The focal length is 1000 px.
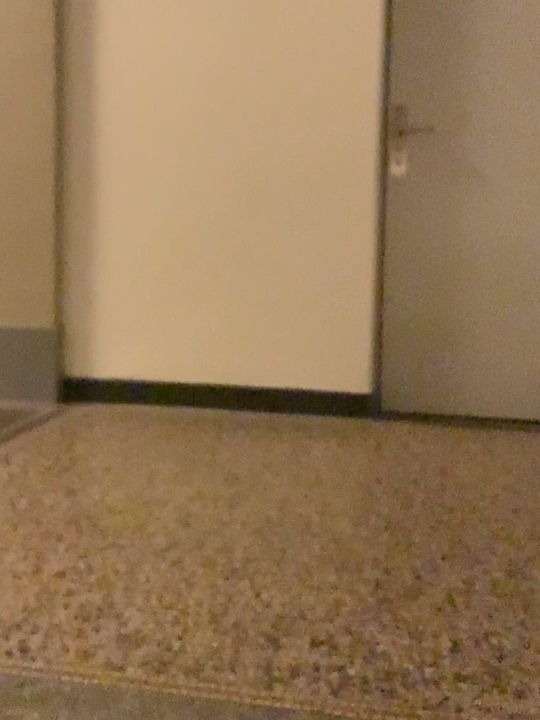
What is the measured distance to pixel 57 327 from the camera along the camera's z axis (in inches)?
146

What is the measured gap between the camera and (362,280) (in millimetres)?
3492

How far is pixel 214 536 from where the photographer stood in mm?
2200

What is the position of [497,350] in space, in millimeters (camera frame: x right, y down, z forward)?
(793, -37, 3562)

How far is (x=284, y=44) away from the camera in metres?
3.42

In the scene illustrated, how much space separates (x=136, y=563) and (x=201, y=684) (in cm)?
51

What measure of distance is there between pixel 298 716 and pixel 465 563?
73cm

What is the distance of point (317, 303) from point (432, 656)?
1.99 meters

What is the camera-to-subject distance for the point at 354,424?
134 inches

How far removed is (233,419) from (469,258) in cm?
101

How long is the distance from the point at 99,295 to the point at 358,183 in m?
1.03

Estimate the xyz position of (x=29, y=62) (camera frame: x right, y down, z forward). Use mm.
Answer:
(-884, -1092, 3557)

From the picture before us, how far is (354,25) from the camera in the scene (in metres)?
3.38

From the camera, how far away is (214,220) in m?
3.55

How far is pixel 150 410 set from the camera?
350 cm

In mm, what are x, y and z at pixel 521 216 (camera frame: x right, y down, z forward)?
(866, -500, 3492)

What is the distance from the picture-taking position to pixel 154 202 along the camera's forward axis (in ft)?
11.7
